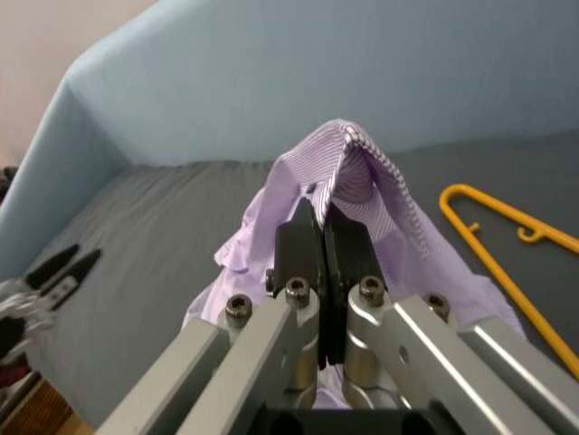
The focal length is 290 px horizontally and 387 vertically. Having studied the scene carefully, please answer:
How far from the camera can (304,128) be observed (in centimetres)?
74.1

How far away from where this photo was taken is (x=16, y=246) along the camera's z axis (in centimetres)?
112.6

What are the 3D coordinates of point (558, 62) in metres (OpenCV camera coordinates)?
(0.409, -0.176, 0.436)

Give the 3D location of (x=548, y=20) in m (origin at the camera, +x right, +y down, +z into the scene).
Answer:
(0.378, -0.215, 0.420)

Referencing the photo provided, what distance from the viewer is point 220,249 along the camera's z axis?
580mm

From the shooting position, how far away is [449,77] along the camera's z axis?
0.521 meters

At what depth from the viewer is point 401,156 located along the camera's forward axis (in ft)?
1.954

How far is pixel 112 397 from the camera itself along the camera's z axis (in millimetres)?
518

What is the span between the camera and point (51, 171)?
119.6 cm

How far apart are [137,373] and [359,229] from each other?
0.544m

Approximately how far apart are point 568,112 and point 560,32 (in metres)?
0.099

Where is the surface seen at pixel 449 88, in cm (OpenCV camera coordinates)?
(29.6, -17.9, 52.9)

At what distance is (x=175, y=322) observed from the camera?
1.818 feet

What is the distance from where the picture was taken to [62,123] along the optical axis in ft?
3.999
